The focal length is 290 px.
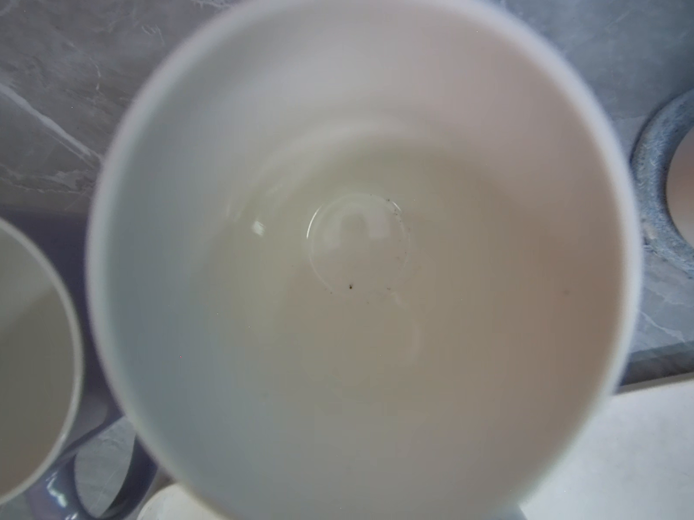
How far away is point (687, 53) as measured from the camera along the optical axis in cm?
16.3

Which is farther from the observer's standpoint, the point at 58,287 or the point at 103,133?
the point at 103,133

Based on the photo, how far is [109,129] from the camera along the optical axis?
0.587ft

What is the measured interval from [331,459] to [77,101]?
233 millimetres

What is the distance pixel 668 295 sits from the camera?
17.0cm

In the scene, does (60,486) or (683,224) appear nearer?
(60,486)

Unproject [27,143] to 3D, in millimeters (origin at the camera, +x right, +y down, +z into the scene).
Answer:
(-189, -65, 181)

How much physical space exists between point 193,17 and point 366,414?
218mm

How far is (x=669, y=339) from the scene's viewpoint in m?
0.171

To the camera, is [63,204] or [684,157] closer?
[684,157]

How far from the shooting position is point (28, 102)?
7.09 inches

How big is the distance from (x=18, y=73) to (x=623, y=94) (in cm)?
36.0

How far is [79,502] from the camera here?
0.108 meters

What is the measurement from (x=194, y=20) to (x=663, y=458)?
14.75 inches

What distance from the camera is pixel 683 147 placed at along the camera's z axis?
150 mm

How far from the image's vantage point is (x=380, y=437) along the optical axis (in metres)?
0.068

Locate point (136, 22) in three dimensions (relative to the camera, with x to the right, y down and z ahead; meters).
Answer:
(-0.123, -0.131, 0.175)

